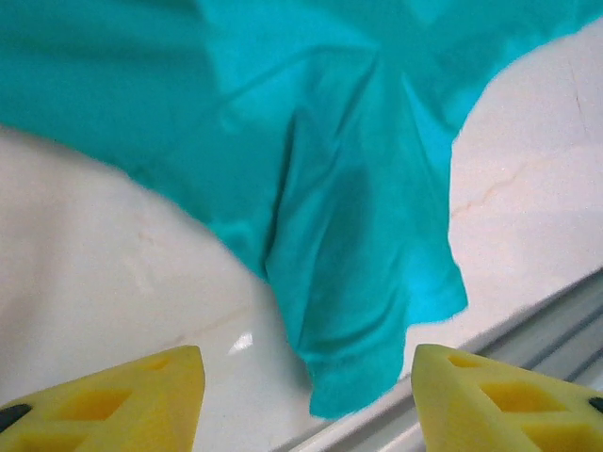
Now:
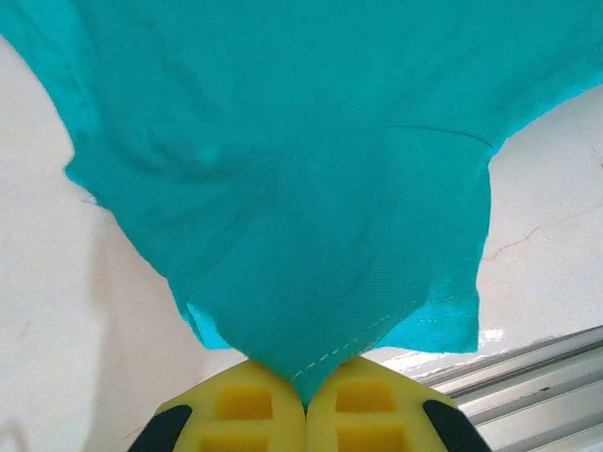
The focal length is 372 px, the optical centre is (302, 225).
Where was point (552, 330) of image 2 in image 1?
[531, 296]
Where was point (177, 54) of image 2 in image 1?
out of view
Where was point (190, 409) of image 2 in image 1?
on the gripper
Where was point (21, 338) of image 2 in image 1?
out of view
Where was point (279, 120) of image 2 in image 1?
out of view
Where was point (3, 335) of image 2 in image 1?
out of view
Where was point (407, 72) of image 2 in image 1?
out of view
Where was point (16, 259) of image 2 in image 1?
out of view
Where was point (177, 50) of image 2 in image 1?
out of view
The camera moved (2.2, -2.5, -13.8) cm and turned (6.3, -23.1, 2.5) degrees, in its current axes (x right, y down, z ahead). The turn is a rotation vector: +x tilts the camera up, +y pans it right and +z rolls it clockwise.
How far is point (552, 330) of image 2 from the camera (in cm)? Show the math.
Match in image 1: (531, 296)
Lens distortion: small
Without the rotation = (531, 296) rotated by (-6.3, 23.1, -2.5) degrees = (851, 366)
Disparity in x = 851 − 552 = 299 px
Pixels from centre = 851 − 302 = 549 px
Depth = (focal length × move right − pixels from centre × move ahead) / disparity = (372 × 2.2 − 549 × (-13.8)) / 299 = (818.4 − (-7576.2)) / 299 = 8394.6 / 299 = 28.1 cm
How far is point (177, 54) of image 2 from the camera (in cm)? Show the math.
Match in image 1: out of view, so can't triangulate
Estimated depth ≈ 26.6 cm
